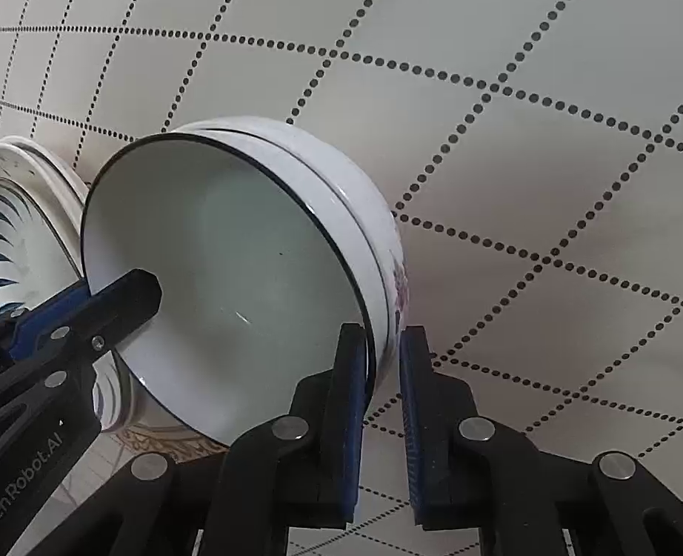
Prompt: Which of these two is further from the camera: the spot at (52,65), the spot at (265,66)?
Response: The spot at (52,65) is the farther one.

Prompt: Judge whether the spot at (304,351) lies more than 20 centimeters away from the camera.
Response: no

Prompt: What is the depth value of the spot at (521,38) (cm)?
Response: Around 12.8 centimeters.

